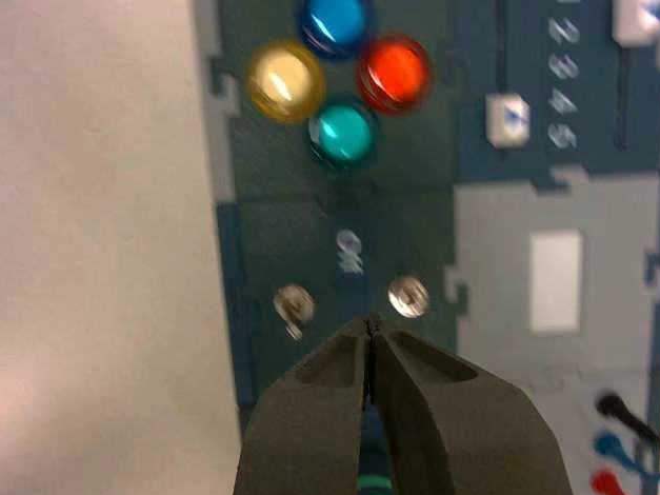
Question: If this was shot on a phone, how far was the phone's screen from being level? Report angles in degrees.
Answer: 10

